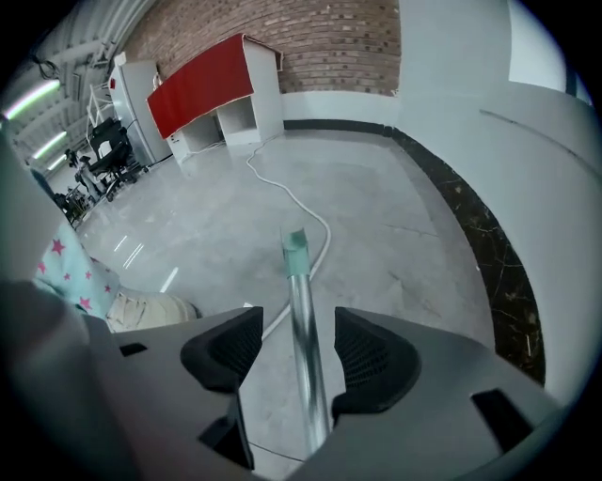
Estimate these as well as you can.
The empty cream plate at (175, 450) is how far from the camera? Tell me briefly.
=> There isn't an empty cream plate in this view.
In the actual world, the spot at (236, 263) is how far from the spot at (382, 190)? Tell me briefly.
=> About 16.7 inches, straight-line.
